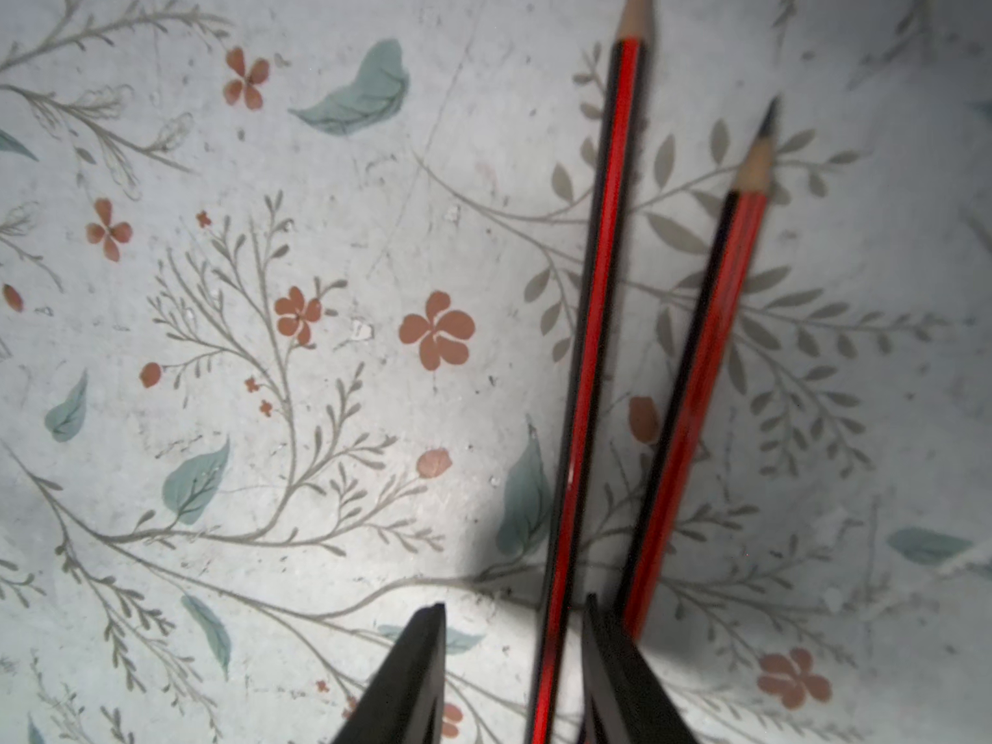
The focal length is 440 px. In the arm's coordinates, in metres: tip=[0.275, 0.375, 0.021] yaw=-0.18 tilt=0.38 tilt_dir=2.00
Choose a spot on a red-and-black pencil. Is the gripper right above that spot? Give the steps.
Red-and-black pencil: pixel (621, 112)
Where the gripper would land: (530, 601)
Error right in the picture: about 0.018 m
Error up in the picture: about 0.098 m
Picture right, in the arm's axes = (cos(yaw), sin(yaw)) = (cos(-0.18), sin(-0.18)) = (0.984, -0.179)
Picture up, in the arm's axes = (-sin(yaw), cos(yaw)) = (0.179, 0.984)
Move = error right * picture right + error up * picture up = 0.018 * (0.984, -0.179) + 0.098 * (0.179, 0.984) = (0.035, 0.093) m
New position = tip + move = (0.275, 0.375) + (0.035, 0.093) = (0.310, 0.468) m
Distance to move = sqrt(0.035^2 + 0.093^2) = 0.099 m
Lined up (within 0.02 m)? 0.099 >= 0.02, so no
